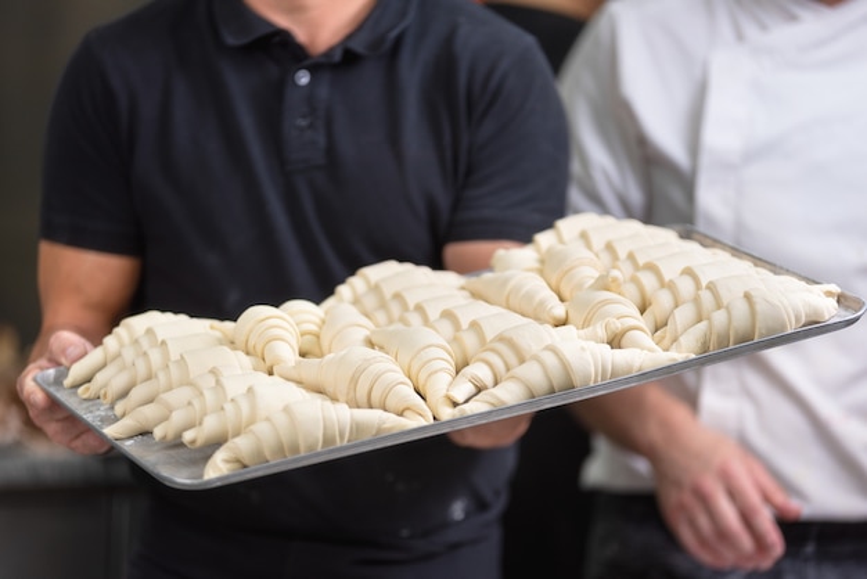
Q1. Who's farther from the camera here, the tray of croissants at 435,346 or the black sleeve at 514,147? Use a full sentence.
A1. In terms of distance to the camera, between the tray of croissants at 435,346 and the black sleeve at 514,147 the larger belongs to the black sleeve.

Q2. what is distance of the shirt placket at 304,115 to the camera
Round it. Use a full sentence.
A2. The shirt placket at 304,115 has a depth from the camera of 2.0 m.

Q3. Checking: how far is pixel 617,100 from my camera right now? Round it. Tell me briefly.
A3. Looking through the camera, pixel 617,100 is about 2.3 m away.

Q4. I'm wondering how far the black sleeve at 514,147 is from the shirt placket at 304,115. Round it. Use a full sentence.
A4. The black sleeve at 514,147 lies at a distance from the shirt placket at 304,115 of about 0.2 m.

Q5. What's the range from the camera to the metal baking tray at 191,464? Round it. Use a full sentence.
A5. The range from the camera to the metal baking tray at 191,464 is 1.6 m.

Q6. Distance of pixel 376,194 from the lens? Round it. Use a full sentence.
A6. From the look of it, pixel 376,194 is 2.0 m from the camera.

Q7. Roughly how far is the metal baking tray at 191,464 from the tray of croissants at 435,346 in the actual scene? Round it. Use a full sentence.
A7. The estimated distance from the tray of croissants at 435,346 to the metal baking tray at 191,464 is 0.2 m.

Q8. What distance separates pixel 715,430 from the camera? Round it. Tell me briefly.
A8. Along the camera's viewing axis, pixel 715,430 is 2.2 m out.

